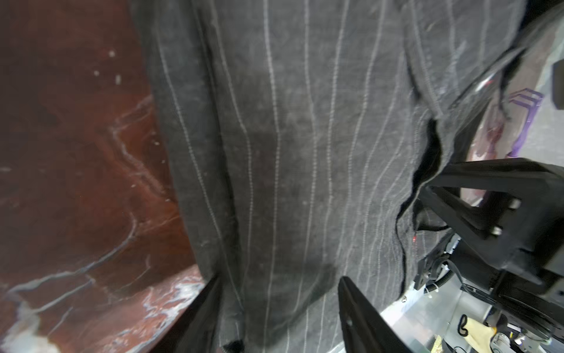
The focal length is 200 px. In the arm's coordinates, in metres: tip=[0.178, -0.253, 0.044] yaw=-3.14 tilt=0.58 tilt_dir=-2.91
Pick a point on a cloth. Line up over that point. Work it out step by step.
Cloth: at (316, 101)
Going straight down, the gripper lands at: (248, 246)
Error right in the picture ≈ 0.007 m
Error up in the picture ≈ 0.079 m
Picture right, in the arm's axes = (cos(yaw), sin(yaw)) = (cos(-3.14), sin(-3.14)) = (-1.000, -0.002)
Picture up, in the arm's axes = (-sin(yaw), cos(yaw)) = (0.002, -1.000)
Move = error right * picture right + error up * picture up = 0.007 * (-1.000, -0.002) + 0.079 * (0.002, -1.000) = (-0.007, -0.079) m
New position = tip + move = (0.178, -0.253) + (-0.007, -0.079) = (0.171, -0.332) m
Length of the move = sqrt((-0.007)^2 + (-0.079)^2) = 0.079 m
Lined up before moving (within 0.02 m)? 0.079 >= 0.02, so no
